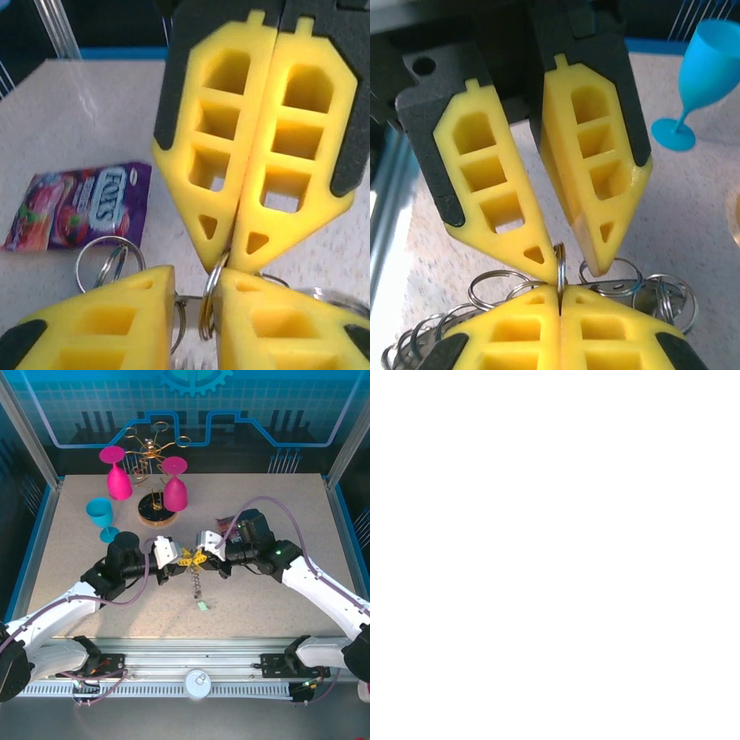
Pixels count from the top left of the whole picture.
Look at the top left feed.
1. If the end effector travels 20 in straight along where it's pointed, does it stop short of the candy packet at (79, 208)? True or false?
false
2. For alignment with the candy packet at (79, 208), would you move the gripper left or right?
It's left for the candy packet at (79, 208).
